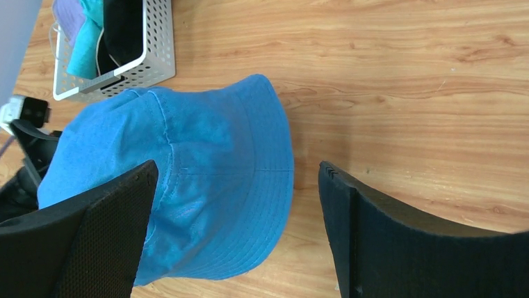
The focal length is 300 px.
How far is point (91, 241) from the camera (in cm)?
8.8
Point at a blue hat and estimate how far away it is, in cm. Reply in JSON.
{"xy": [213, 134], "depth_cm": 23.0}
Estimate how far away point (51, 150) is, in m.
0.356
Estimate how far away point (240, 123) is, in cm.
25.4
